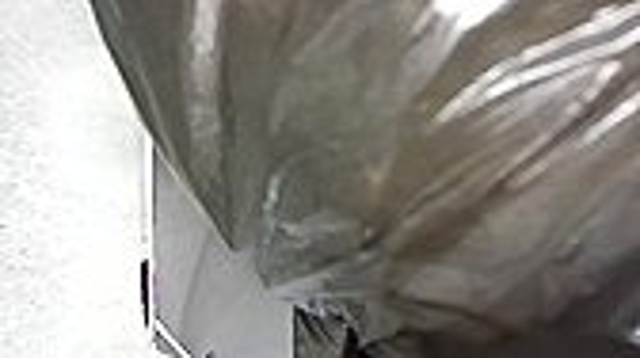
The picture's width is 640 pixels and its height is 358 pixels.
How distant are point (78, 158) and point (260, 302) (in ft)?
1.31

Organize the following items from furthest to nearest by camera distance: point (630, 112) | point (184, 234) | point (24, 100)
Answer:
point (24, 100)
point (184, 234)
point (630, 112)

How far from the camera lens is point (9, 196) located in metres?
0.51

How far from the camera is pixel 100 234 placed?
22.49 inches

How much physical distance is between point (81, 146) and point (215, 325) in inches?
15.04

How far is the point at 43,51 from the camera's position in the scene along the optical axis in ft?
1.55

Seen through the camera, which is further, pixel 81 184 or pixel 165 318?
pixel 81 184

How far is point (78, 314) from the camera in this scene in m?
0.60

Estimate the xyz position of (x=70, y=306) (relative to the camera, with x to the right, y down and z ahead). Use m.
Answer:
(-0.426, 0.218, 0.589)

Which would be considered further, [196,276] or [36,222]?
[36,222]

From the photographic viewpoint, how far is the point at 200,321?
0.30m

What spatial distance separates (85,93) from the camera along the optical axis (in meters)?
0.50

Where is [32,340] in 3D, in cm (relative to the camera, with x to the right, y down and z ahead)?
(-48.7, 27.5, 58.4)

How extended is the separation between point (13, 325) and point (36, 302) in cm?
5.2

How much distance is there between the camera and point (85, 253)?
1.881 feet

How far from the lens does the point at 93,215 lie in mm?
556

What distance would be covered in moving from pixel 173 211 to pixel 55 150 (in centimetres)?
36.0
